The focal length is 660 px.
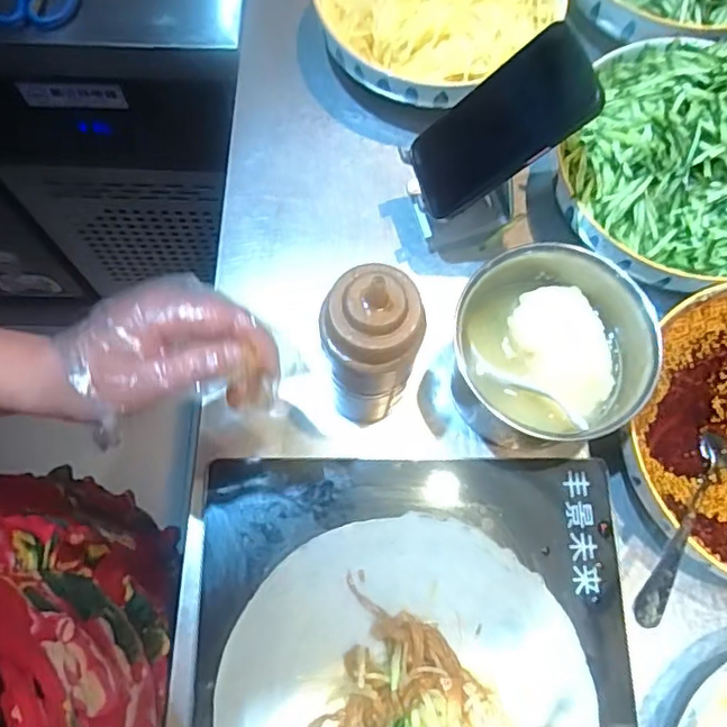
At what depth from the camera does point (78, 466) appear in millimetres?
702

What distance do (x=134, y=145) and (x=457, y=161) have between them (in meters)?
0.472

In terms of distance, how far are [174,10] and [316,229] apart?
27.5 centimetres

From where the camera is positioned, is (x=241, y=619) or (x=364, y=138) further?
(x=364, y=138)

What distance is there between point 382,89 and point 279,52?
5.07 inches

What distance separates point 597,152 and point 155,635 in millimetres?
514

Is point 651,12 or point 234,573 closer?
point 234,573

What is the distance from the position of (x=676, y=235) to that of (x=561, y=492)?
0.234 meters

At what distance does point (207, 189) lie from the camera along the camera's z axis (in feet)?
2.862

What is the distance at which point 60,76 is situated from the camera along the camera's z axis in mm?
672

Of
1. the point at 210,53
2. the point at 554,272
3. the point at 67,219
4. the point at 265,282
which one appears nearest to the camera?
the point at 554,272

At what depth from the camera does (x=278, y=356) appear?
0.361 metres

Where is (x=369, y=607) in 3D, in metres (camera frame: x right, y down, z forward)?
(0.004, 0.169, 0.454)

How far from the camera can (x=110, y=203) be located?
35.87 inches

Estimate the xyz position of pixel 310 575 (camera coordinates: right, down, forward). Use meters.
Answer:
(-0.037, 0.150, 0.461)

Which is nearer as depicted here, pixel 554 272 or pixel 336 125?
pixel 554 272

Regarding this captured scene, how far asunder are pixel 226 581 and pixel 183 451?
0.921 ft

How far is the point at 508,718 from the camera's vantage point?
0.428 meters

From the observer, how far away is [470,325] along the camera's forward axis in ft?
1.676

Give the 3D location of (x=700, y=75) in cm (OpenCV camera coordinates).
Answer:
(25.7, -22.0, 50.3)

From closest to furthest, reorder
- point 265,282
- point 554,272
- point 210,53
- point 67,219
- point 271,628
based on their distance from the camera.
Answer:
1. point 271,628
2. point 554,272
3. point 265,282
4. point 210,53
5. point 67,219

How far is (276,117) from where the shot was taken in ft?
2.034

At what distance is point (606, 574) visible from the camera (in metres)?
0.471
